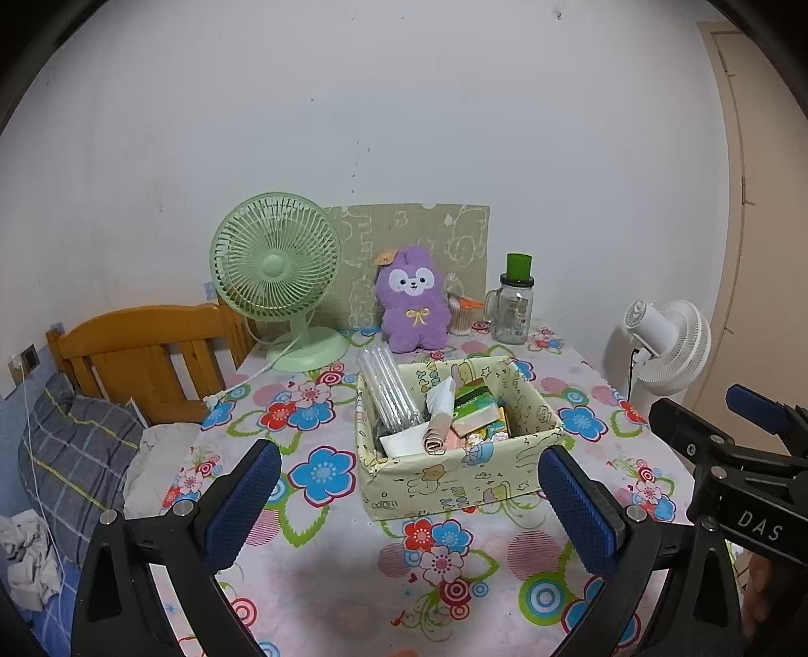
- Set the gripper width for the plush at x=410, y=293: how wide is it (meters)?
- 0.132 m
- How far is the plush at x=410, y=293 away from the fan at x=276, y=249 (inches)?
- 10.7 in
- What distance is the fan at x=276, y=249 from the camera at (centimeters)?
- 41.4 cm
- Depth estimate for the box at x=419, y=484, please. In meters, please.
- 0.256 m
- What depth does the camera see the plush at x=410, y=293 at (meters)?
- 0.595 m
